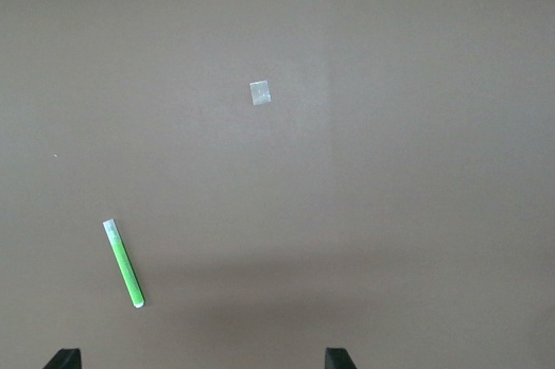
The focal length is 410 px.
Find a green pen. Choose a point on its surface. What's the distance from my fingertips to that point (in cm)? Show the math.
Where the fingertips would meet: pixel (204, 357), depth: about 16.4 cm
Green pen: pixel (113, 233), depth: about 57.8 cm
Ahead = object depth - fingertip depth = 57.8 - 16.4 = 41.4 cm
Right of the fingertips: about -15.5 cm
Down from the fingertips: about -1.7 cm
Straight-line distance = sqrt(ahead^2 + right^2 + down^2) = sqrt(41.4^2 + (-15.5)^2 + (-1.7)^2) = 44.2 cm
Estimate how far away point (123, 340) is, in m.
0.596
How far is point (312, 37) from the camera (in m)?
0.534
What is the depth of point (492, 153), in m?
0.528
